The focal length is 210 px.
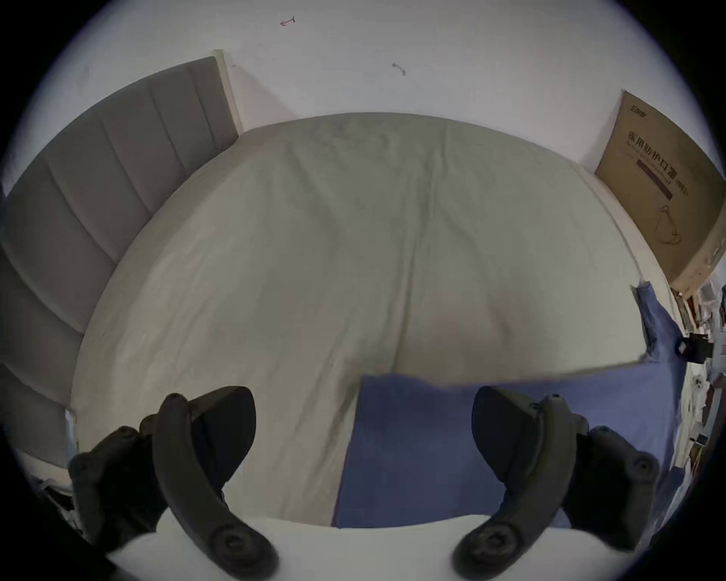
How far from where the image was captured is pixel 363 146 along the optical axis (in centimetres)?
34.5

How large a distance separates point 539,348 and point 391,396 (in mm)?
133

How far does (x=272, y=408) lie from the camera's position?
12.8 cm

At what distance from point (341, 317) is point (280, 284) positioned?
66 mm

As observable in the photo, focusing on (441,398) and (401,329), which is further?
(401,329)

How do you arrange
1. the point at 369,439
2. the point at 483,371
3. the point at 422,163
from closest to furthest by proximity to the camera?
the point at 369,439
the point at 483,371
the point at 422,163

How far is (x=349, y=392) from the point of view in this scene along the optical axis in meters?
0.134

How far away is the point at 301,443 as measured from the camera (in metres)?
0.115

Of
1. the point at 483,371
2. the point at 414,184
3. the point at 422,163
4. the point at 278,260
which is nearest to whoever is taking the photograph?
the point at 483,371

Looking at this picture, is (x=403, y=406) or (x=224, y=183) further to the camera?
(x=224, y=183)

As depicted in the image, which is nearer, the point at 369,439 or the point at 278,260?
the point at 369,439

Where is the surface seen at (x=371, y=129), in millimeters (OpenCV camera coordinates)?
(19, -381, 412)

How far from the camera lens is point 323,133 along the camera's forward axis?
41.4 centimetres

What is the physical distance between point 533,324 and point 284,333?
0.212m

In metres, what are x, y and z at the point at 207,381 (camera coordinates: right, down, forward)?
(-0.128, 0.074, 0.136)

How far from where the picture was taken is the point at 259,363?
0.478 ft

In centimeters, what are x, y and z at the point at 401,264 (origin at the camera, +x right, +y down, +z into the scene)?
(3.4, -2.4, 18.9)

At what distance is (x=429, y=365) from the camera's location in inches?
5.55

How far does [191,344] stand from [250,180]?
0.942 feet

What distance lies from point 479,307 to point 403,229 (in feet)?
0.357

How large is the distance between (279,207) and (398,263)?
0.173 meters

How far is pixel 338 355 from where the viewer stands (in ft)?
0.487

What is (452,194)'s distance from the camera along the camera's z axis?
249 millimetres
